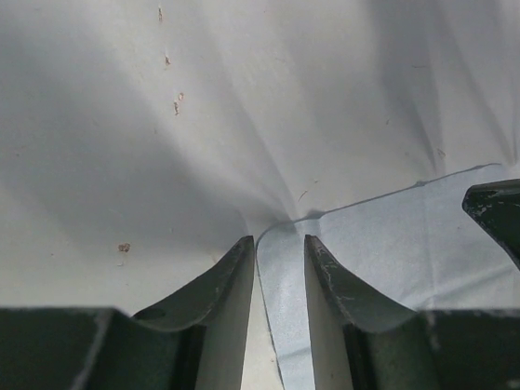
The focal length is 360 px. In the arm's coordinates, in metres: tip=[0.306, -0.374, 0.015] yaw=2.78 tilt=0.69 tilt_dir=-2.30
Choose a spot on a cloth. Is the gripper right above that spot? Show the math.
Cloth: pixel (397, 235)
Spot straight below the gripper: (272, 232)
Error right in the image ≈ 0.061 m
Error up in the image ≈ -0.009 m
Image right, in the arm's axes = (cos(yaw), sin(yaw)) = (cos(2.78), sin(2.78)) = (-0.935, 0.354)
Image up, in the arm's axes = (-sin(yaw), cos(yaw)) = (-0.354, -0.935)
Move = error right · image right + error up · image up = 0.061 · (-0.935, 0.354) + (-0.009) · (-0.354, -0.935) = (-0.054, 0.030) m
Target = tip + move = (0.306, -0.374) + (-0.054, 0.030) = (0.252, -0.344) m
Distance to move = √((-0.054)² + 0.030²) = 0.062 m
Lined up (within 0.02 m)? 0.062 ≥ 0.02, so no
